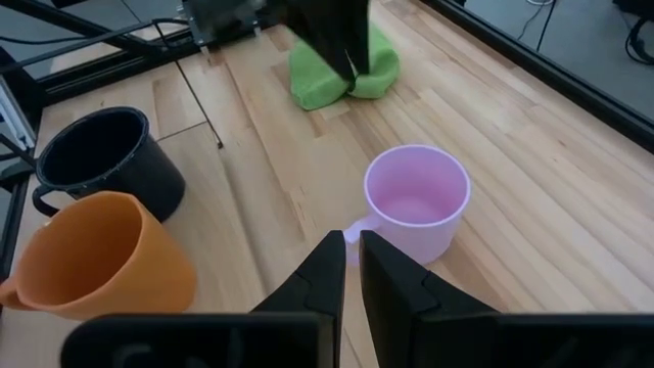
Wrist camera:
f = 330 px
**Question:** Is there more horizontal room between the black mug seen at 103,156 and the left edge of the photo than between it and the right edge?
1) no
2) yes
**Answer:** 1) no

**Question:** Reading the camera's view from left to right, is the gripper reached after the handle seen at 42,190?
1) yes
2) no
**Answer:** 1) yes

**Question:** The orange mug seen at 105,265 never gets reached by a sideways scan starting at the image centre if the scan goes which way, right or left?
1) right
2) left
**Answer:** 1) right

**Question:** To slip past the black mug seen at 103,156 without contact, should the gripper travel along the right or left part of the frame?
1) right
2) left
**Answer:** 1) right

